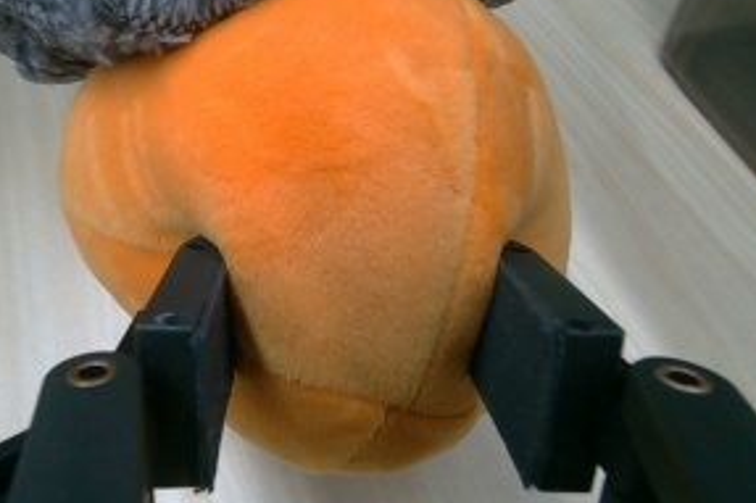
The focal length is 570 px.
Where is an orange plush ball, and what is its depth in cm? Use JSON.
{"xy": [335, 140], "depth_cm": 8.3}
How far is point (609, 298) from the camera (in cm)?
21.3
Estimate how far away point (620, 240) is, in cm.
22.7
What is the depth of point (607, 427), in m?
0.071
